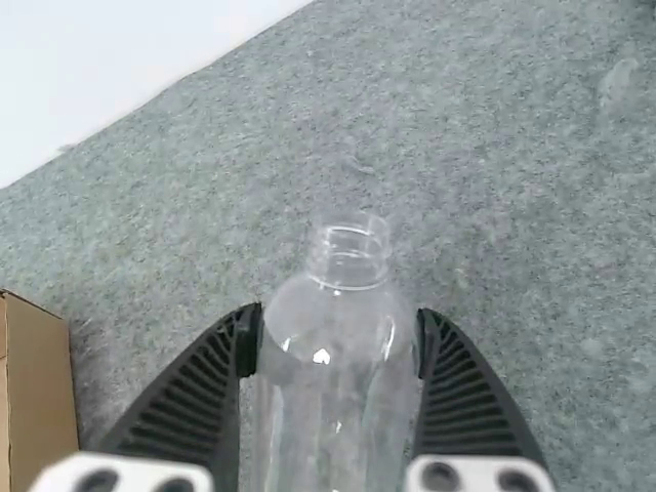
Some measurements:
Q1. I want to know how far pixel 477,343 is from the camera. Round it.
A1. Approx. 23 cm

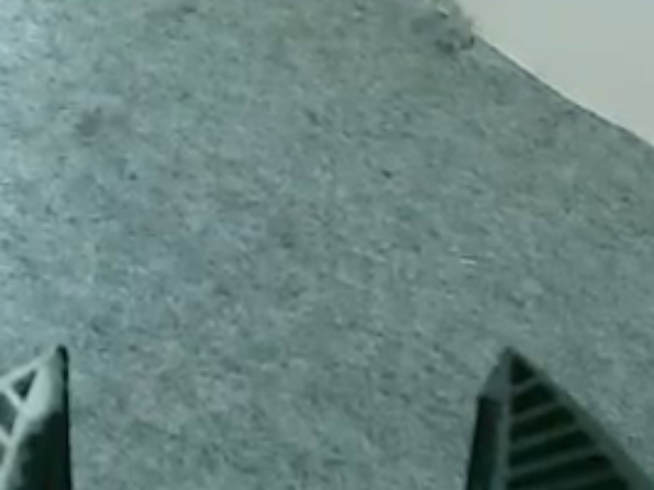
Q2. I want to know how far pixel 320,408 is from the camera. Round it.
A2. Approx. 34 cm

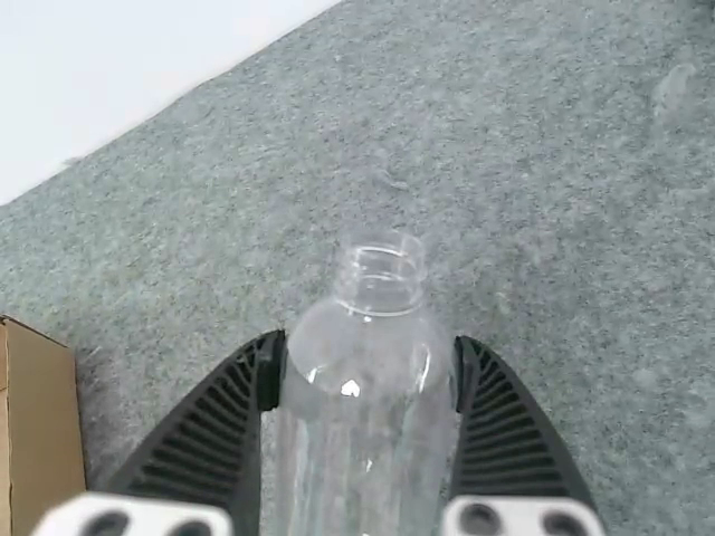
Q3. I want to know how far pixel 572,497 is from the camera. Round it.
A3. Approx. 8 cm

